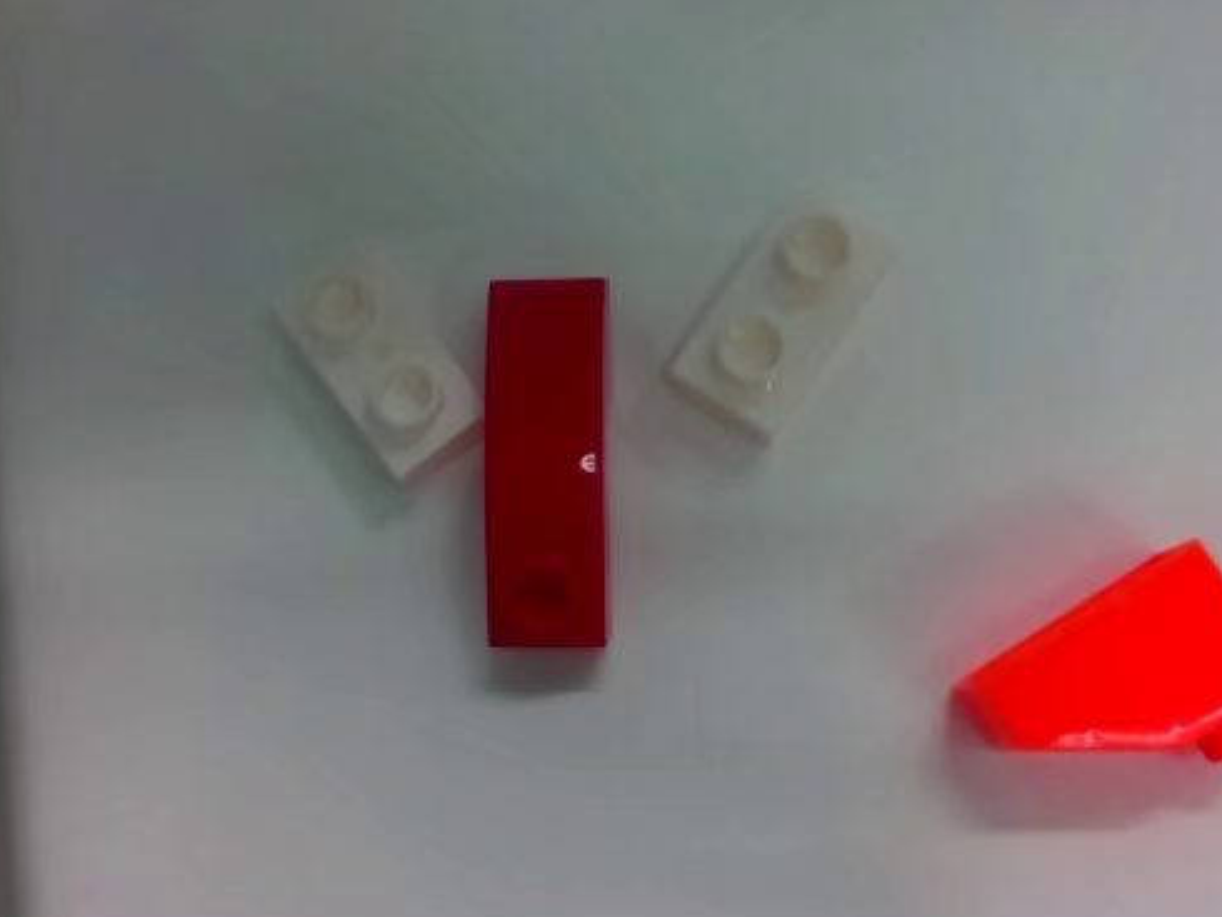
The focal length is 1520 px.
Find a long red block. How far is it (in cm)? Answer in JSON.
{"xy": [546, 323], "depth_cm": 19.6}
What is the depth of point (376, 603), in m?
0.202
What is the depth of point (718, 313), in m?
0.204
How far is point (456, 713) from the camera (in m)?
0.197
